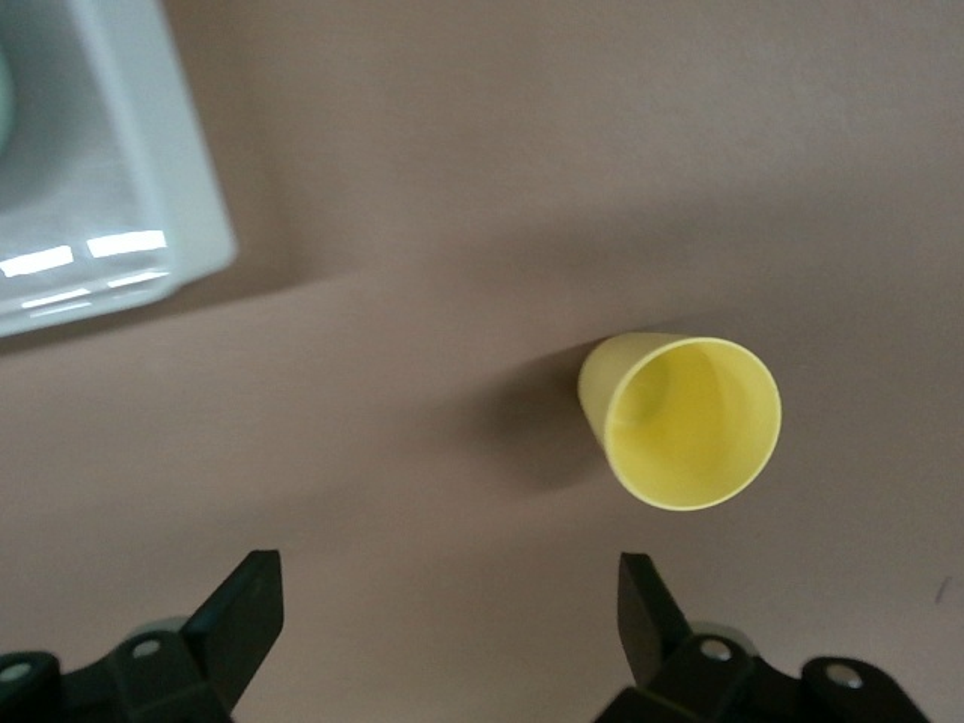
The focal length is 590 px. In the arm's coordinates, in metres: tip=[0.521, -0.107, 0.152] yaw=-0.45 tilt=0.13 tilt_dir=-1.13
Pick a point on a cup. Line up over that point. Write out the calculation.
Cup: at (681, 410)
Where the gripper would land: (438, 439)
Error right in the image ≈ 0.123 m
Error up in the image ≈ 0.015 m
Image right, in the arm's axes = (cos(yaw), sin(yaw)) = (cos(-0.45), sin(-0.45)) = (0.900, -0.435)
Image up, in the arm's axes = (-sin(yaw), cos(yaw)) = (0.435, 0.900)
Move = error right × image right + error up × image up = 0.123 × (0.900, -0.435) + 0.015 × (0.435, 0.900) = (0.117, -0.040) m
Target = tip + move = (0.521, -0.107) + (0.117, -0.040) = (0.638, -0.147) m
Distance to move = √(0.117² + (-0.040)²) = 0.124 m
Lined up before moving (within 0.02 m)? 0.124 ≥ 0.02, so no
